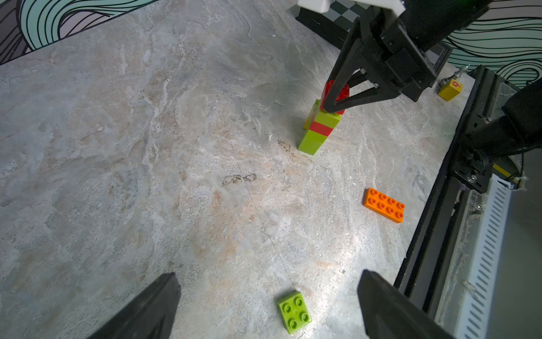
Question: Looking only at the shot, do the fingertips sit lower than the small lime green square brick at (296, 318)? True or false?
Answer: false

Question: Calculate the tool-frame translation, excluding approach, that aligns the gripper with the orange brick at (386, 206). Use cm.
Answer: right 20 cm, down 10 cm

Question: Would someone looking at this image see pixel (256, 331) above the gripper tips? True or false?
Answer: false

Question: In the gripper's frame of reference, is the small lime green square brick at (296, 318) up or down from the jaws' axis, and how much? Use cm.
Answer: down 18 cm

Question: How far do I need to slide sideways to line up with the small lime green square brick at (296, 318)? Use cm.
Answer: right 4 cm

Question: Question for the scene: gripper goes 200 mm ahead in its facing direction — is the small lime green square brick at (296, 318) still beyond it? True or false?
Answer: false

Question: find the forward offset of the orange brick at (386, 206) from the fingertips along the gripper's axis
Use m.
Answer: ~0.20 m

